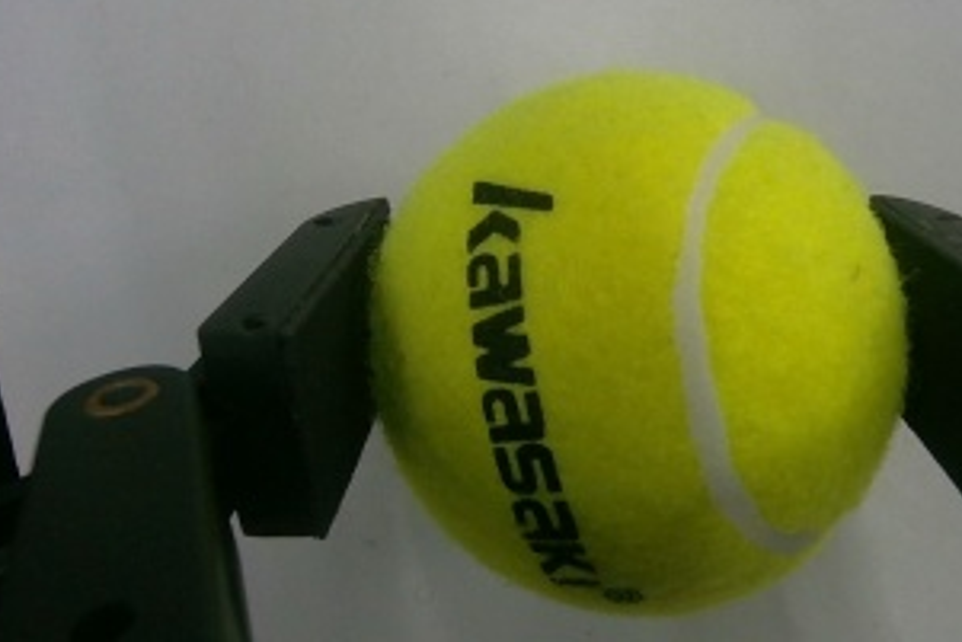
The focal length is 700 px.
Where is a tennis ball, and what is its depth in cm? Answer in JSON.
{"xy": [640, 349], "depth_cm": 6.8}
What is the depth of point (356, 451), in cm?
8.7
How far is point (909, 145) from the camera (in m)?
0.13
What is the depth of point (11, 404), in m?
0.13
